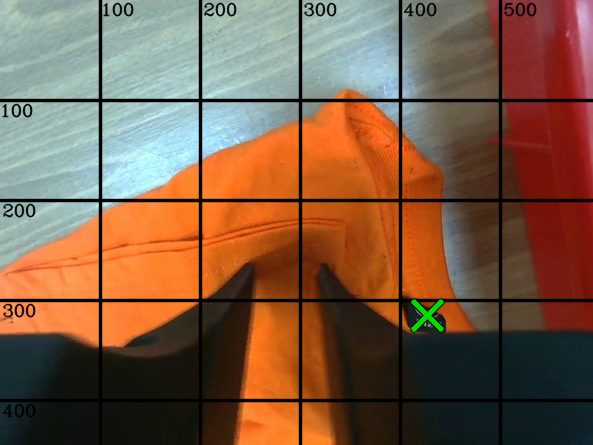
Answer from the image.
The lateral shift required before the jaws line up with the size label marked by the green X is 6 cm to the right.
